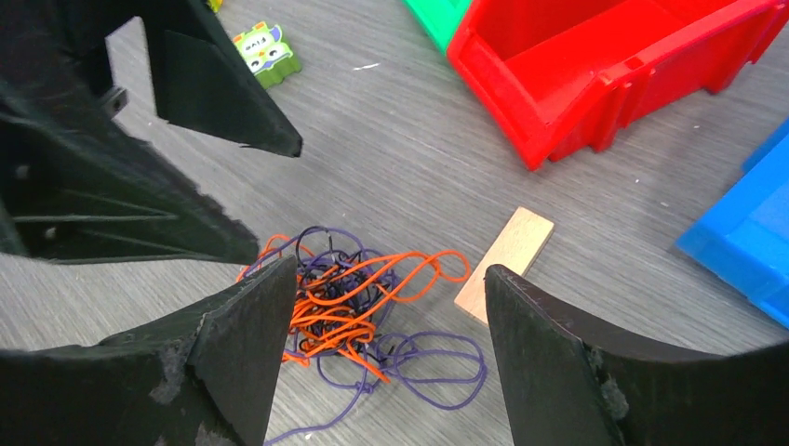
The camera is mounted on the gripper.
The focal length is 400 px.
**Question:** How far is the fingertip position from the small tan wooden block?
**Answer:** 4.7 inches

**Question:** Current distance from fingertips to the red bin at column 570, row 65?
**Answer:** 9.8 inches

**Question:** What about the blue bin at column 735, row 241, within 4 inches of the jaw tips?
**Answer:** No

